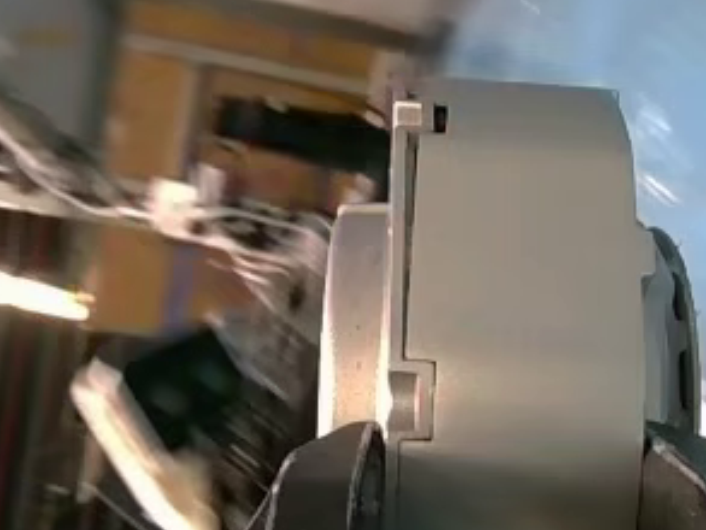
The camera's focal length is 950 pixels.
The z-distance from the camera to pixel 449,398 is 3.5 inches.
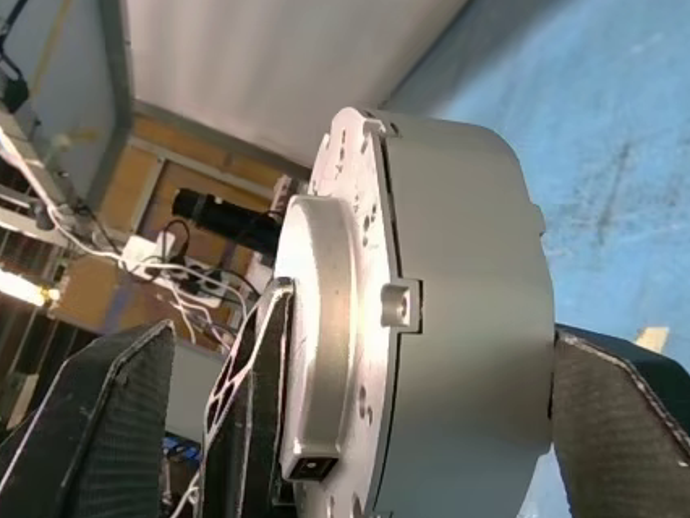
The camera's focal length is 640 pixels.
The z-distance from the camera to pixel 386,222 is 3.8 inches.
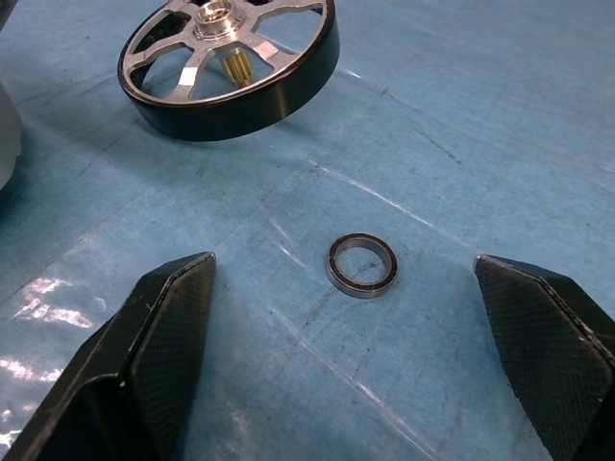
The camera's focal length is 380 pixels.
The z-distance from the camera to pixel 574,157 is 5.8 inches.
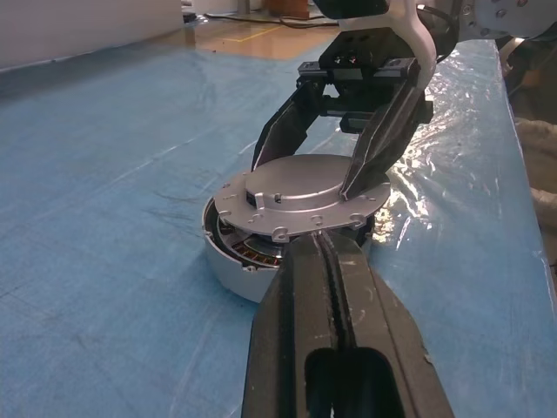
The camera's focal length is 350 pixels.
The z-distance from the camera to pixel 330,289 is 2.8 inches.
